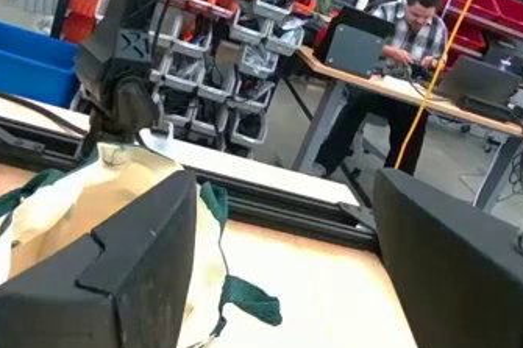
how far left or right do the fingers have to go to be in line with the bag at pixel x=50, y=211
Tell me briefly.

Around 12.0 centimeters to the left.

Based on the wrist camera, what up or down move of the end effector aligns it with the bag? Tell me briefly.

About 11.0 centimeters down.

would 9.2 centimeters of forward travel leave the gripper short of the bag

Yes.

